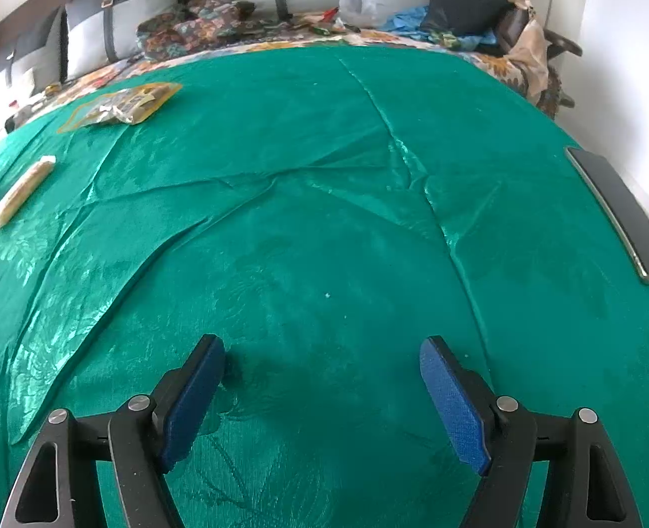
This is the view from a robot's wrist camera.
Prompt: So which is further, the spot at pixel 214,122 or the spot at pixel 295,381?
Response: spot at pixel 214,122

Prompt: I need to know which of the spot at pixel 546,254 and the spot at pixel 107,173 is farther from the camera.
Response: spot at pixel 107,173

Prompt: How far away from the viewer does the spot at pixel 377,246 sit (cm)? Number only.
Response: 15.8

